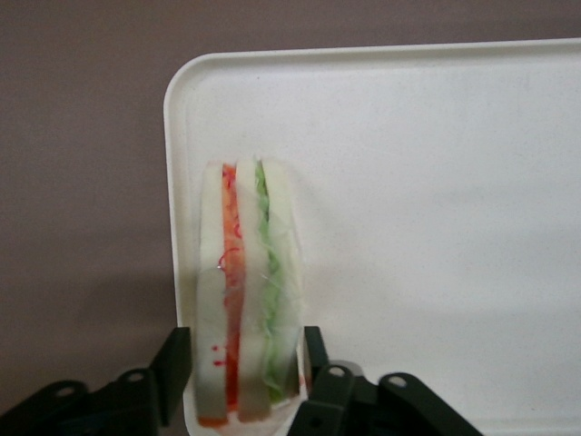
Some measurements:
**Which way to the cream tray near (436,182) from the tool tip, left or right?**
The cream tray near (436,182)? right.

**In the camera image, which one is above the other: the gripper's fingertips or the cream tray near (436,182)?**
The cream tray near (436,182) appears above the gripper's fingertips in the camera image.

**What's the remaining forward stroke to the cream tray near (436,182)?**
The cream tray near (436,182): 8 centimeters.

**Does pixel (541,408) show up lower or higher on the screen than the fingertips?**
Pixel (541,408) is lower in the photo.

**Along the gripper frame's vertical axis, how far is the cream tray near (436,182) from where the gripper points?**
The gripper should go 7 centimeters up.

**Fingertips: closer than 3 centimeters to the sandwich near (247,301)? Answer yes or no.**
Yes

